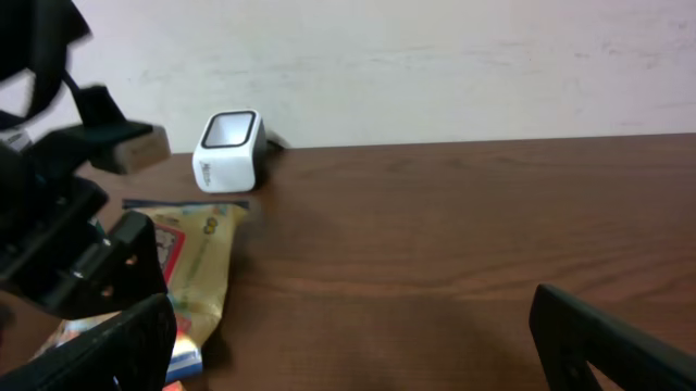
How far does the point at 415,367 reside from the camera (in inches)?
10.20

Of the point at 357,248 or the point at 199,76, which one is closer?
the point at 357,248

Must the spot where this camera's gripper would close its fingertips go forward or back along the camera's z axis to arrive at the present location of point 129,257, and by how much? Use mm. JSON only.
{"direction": "forward", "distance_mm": 109}

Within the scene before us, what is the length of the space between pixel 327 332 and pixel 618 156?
1.599ft

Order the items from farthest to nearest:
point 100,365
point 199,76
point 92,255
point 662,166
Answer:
point 199,76 > point 662,166 > point 92,255 > point 100,365

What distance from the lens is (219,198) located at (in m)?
0.503

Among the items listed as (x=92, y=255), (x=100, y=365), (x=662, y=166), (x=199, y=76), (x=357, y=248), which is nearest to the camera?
(x=100, y=365)

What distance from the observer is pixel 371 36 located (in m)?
0.520

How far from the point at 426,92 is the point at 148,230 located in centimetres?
46.0

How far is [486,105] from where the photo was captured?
554 mm

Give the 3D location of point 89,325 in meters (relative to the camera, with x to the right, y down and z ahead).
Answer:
(-0.189, 0.098, 0.259)

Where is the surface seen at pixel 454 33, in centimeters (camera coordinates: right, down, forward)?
(15.7, -23.2, 50.6)

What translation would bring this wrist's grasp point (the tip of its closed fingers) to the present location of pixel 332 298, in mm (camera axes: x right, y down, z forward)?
(-11, 61, 230)

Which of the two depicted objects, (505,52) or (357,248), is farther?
(505,52)

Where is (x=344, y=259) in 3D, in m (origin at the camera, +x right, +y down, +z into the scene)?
(-0.001, 0.068, 0.370)

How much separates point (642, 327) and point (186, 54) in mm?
654

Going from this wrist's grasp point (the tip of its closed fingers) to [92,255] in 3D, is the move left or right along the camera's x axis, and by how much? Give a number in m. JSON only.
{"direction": "left", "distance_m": 0.136}

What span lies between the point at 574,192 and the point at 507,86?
0.196m

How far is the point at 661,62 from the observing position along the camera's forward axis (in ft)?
1.633

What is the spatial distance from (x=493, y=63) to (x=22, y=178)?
21.60 inches

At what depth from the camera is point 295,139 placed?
2.027ft

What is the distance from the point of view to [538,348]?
0.093 metres

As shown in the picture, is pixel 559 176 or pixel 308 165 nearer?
pixel 559 176

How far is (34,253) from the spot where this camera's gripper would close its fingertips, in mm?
168

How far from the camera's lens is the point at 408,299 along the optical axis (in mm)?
316

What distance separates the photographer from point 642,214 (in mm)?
386

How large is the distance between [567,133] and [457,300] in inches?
16.13
